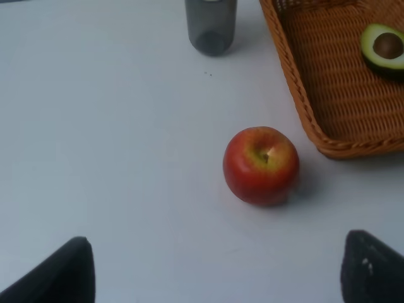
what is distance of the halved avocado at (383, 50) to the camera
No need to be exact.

466 millimetres

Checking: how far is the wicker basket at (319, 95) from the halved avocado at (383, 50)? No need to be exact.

89 millimetres

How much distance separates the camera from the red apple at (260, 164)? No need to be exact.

381 millimetres

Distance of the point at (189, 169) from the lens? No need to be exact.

454 millimetres

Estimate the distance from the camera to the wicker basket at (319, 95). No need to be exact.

485 millimetres

